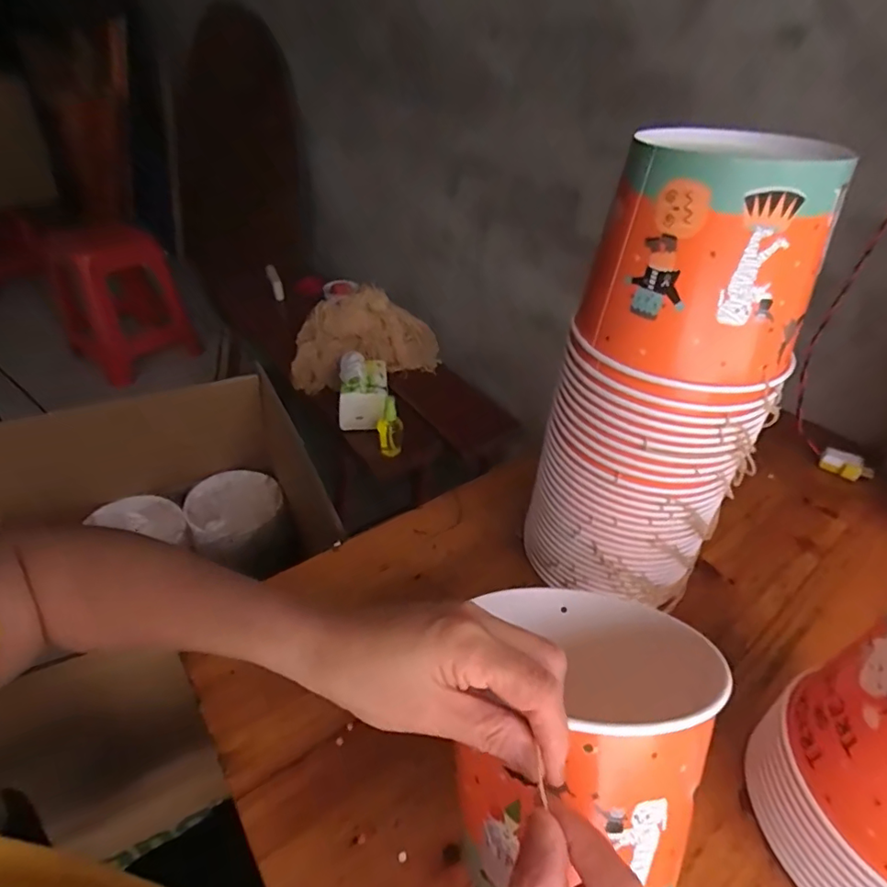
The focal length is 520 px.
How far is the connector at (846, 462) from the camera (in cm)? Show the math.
Edges: (819, 457), (873, 474)
Actual span ≈ 7.5 cm
Span in pixels = √((873 − 819)² + (474 − 457)²) = 57 px
Distance = focal length × actual span ÷ span in pixels = 520 × 7.5 ÷ 57 = 68.4 cm
